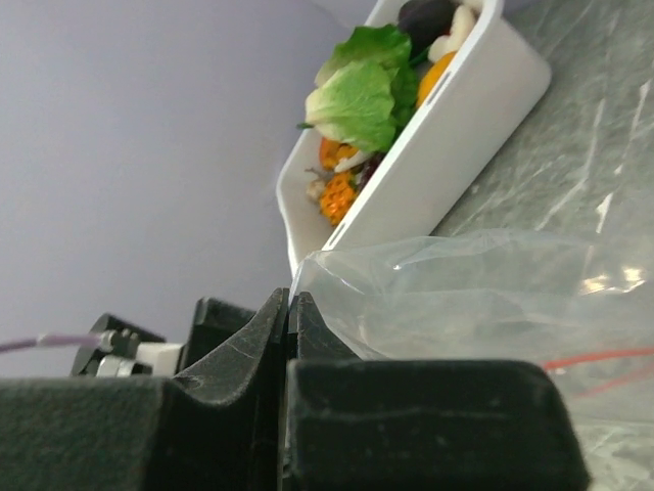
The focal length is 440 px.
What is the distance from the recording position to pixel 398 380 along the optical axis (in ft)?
0.112

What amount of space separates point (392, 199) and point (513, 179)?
0.146 meters

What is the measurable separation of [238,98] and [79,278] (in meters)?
0.411

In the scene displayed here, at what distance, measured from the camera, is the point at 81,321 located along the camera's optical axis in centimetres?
71.5

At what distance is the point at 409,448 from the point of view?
3.1 cm

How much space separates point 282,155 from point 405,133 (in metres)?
0.383

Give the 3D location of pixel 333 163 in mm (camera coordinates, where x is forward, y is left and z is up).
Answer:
(752, -10, 140)

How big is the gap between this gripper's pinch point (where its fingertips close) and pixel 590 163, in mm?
431

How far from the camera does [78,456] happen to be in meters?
0.030

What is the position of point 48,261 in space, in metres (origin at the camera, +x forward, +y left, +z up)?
(0.684, 0.444, -0.025)

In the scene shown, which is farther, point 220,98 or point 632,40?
point 220,98

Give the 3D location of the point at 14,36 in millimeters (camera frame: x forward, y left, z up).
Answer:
(632, 464, 311)

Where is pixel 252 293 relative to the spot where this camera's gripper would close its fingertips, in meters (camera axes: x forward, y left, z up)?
(0.695, 0.131, -0.072)

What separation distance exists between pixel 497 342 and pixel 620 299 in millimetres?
111

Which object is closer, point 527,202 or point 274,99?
point 527,202

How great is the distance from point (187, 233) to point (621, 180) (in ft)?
2.078

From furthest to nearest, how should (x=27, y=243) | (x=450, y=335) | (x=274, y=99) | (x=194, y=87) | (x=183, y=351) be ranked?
(x=274, y=99) > (x=194, y=87) > (x=27, y=243) > (x=450, y=335) > (x=183, y=351)

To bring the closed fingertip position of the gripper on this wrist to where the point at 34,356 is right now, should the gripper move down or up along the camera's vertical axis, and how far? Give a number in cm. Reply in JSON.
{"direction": "down", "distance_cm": 16.2}

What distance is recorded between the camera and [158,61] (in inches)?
28.52

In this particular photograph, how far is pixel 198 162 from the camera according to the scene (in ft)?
2.531

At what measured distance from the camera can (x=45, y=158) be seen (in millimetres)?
667

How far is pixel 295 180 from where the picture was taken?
2.714 ft

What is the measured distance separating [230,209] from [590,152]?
565 mm

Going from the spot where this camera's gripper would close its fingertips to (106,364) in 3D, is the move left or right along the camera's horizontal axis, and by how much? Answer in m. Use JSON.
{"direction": "left", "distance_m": 0.137}

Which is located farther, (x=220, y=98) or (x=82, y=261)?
(x=220, y=98)

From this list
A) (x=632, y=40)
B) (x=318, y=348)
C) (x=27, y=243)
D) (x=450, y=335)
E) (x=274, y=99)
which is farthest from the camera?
(x=274, y=99)

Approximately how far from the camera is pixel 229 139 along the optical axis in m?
0.791
